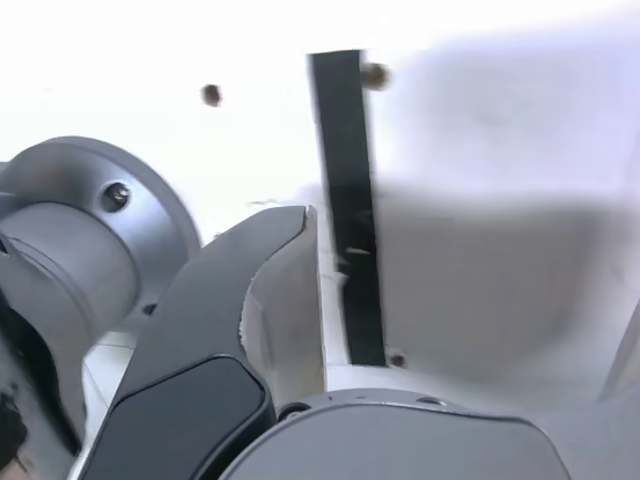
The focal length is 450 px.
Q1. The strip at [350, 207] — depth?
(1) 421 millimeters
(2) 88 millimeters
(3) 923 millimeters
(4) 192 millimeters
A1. 4

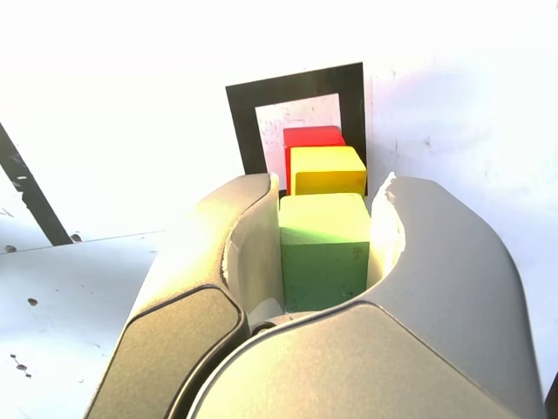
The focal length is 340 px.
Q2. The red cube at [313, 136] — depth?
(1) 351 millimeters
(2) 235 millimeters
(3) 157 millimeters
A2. 2

